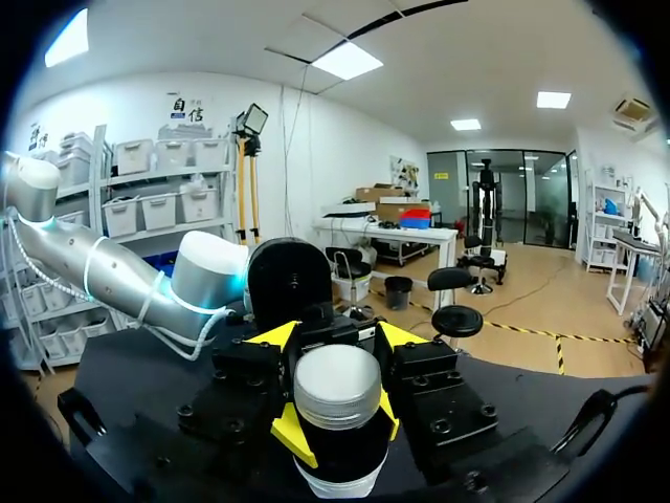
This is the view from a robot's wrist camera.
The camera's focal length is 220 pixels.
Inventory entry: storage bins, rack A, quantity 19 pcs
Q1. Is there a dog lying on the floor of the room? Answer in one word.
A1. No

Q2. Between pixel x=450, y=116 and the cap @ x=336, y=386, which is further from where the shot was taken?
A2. pixel x=450, y=116

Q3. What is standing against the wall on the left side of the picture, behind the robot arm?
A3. It is a shelving unit holding pale storage bins.

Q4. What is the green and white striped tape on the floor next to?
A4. The striped tape on the floor is yellow and black, not green and white, and it runs near the black stool.

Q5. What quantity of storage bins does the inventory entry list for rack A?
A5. The entry lists 19 pcs of storage bins for rack A.

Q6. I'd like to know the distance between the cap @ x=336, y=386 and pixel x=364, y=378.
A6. about 1.3 cm

